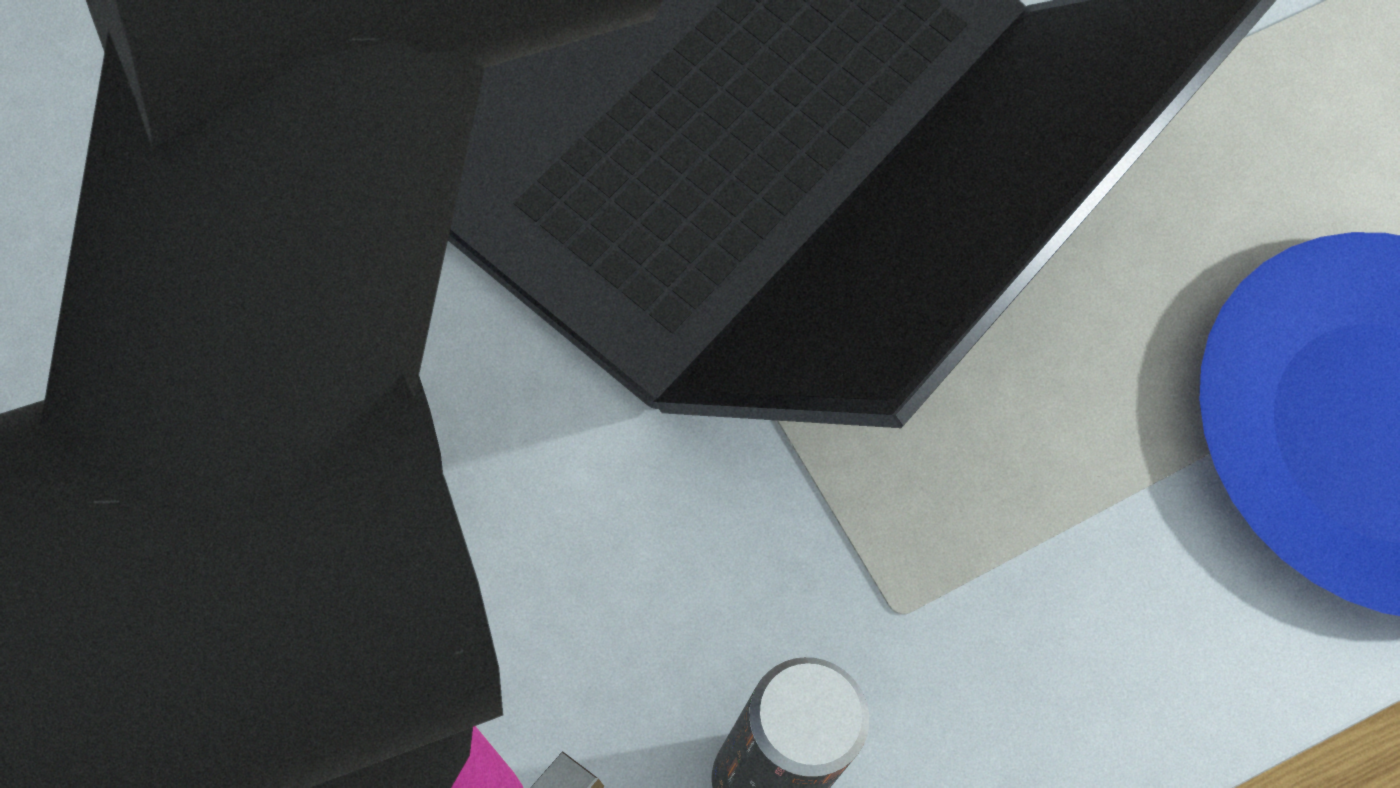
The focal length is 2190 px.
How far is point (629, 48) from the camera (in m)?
1.211
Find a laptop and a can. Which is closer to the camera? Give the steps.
Laptop: at (815, 184), depth ≈ 119.3 cm
Can: at (795, 729), depth ≈ 94.8 cm
Compare the depths: 94.8 < 119.3
Closer to the camera: can
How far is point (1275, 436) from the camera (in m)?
1.176
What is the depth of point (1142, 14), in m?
1.141
